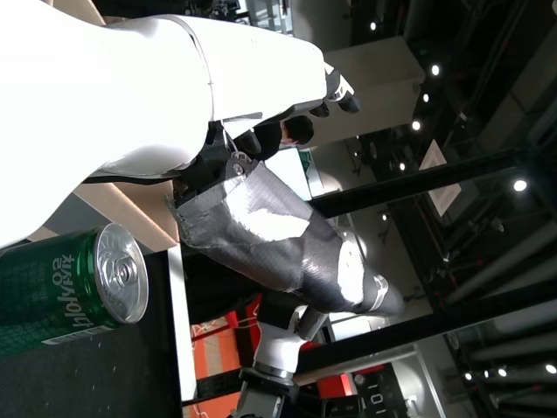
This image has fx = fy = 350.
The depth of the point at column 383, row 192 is 64 cm.
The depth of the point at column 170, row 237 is 39 cm.
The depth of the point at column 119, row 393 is 37 cm.
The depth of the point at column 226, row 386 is 61 cm.
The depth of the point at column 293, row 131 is 211 cm.
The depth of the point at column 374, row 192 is 64 cm.
